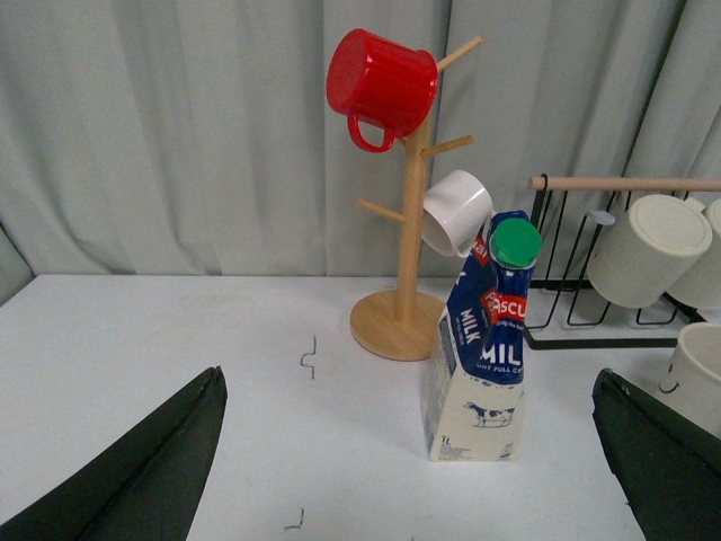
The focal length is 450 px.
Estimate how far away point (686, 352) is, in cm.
37.1
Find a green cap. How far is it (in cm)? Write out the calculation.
Location: (516, 239)
Endpoints: (498, 226), (533, 261)
Span in the image = √((533 - 498)² + (261 - 226)²) = 49 px
True span ≈ 3.1 cm
Distance = focal length · true span / span in the image = 450 · 3.1 / 49 = 28.5 cm
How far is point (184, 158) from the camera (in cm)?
52.0
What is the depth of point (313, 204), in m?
0.552
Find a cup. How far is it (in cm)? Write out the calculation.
Location: (459, 203)
Endpoints: (433, 248), (474, 175)
Span in the image = √((474 - 433)² + (248 - 175)²) = 84 px
True span ≈ 9.2 cm
Distance = focal length · true span / span in the image = 450 · 9.2 / 84 = 49.3 cm
